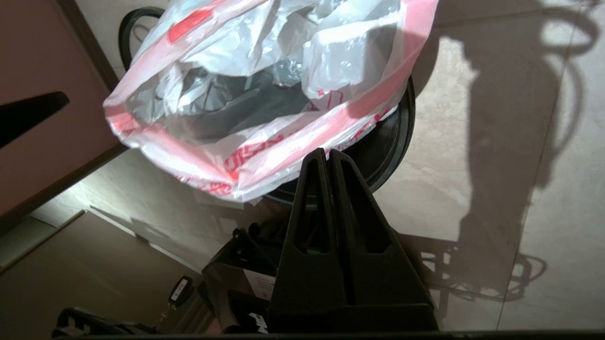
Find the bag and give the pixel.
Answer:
(264, 94)

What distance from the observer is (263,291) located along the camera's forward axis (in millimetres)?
575

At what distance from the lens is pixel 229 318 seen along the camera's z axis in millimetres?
722

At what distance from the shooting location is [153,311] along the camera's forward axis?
1.072 metres

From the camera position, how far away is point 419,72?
1.603 feet

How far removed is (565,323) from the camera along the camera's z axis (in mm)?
637
